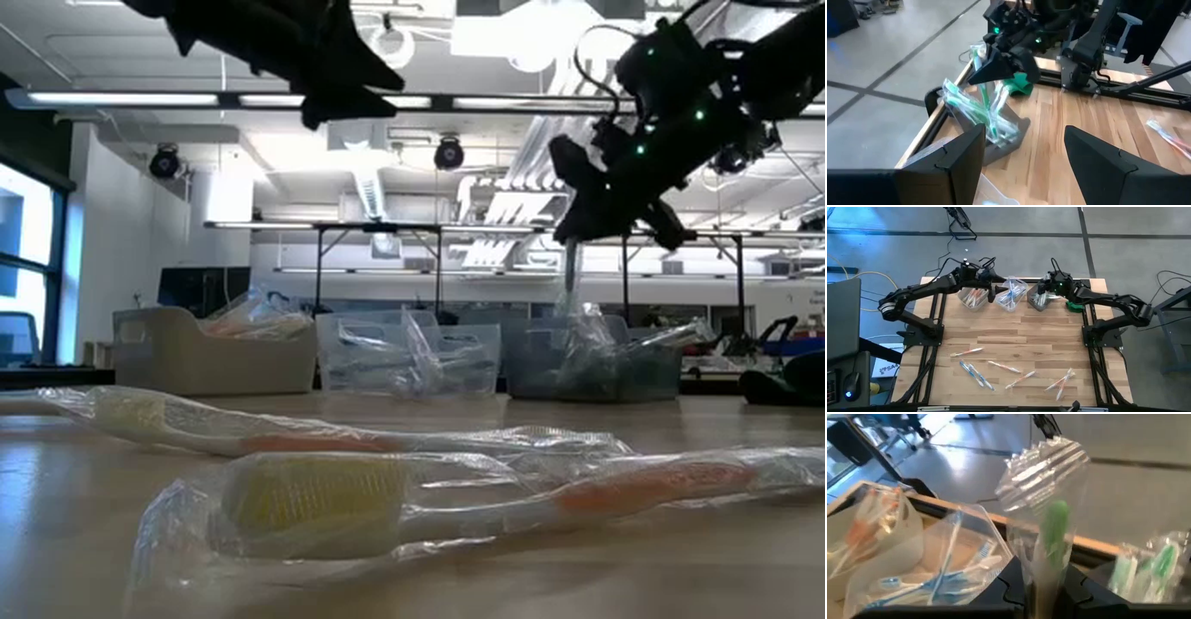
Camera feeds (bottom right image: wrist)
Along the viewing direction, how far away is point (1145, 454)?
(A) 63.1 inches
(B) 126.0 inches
A
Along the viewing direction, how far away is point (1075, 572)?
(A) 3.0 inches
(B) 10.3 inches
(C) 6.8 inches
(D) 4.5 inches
A
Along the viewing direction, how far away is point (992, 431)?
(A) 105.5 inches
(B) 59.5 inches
A
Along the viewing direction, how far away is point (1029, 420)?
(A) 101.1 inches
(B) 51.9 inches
A
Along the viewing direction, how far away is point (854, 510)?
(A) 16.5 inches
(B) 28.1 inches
A
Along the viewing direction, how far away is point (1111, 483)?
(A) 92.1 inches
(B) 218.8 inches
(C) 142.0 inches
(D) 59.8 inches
D
